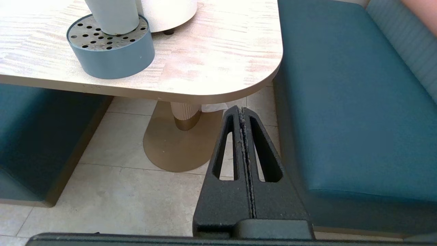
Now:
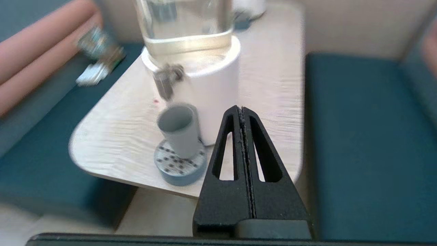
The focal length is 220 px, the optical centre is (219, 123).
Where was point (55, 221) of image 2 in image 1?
out of view
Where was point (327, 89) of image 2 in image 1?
[297, 28]
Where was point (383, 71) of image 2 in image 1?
[352, 13]
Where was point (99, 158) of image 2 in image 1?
out of view
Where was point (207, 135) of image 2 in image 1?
[152, 12]
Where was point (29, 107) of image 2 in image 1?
out of view
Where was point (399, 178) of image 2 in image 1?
[376, 106]
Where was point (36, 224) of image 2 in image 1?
out of view
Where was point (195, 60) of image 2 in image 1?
out of view
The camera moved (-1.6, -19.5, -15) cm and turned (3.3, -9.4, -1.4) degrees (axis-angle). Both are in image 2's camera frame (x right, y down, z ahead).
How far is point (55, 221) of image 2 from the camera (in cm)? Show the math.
Same point in image 1: out of view, so can't triangulate
Estimated depth ≈ 123.5 cm
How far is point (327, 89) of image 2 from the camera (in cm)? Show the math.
Same point in image 1: (297, 28)
Lens distortion: small
Corrected for the turn = (297, 28) rotated by (-3.3, 9.4, 1.4) degrees = (340, 39)
Parallax in y = 39 - 89 = -50 px
Pixels from centre = 39 - 123 = -84 px
Depth = (focal length · move down - pixels from centre · move ahead) / parallax = (220 · (-19.5) - (-84) · (-15)) / (-50) = (-4290 - 1260) / (-50) = -5550 / (-50) = 111.0 cm
